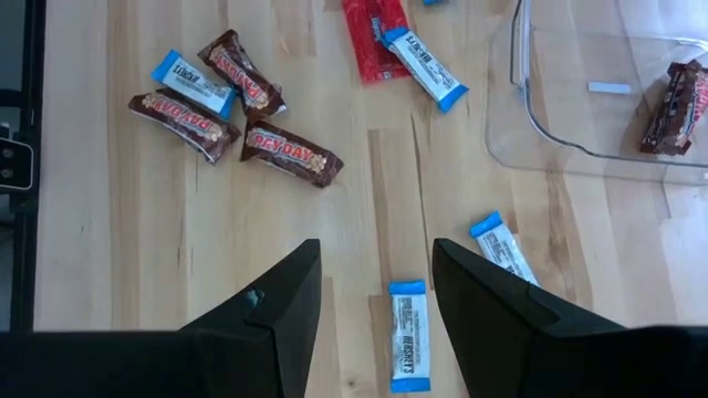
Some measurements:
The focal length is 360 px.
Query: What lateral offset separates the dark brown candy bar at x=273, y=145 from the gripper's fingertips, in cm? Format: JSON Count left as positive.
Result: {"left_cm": 8.2}
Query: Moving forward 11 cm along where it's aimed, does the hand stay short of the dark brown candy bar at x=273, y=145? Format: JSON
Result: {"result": true}
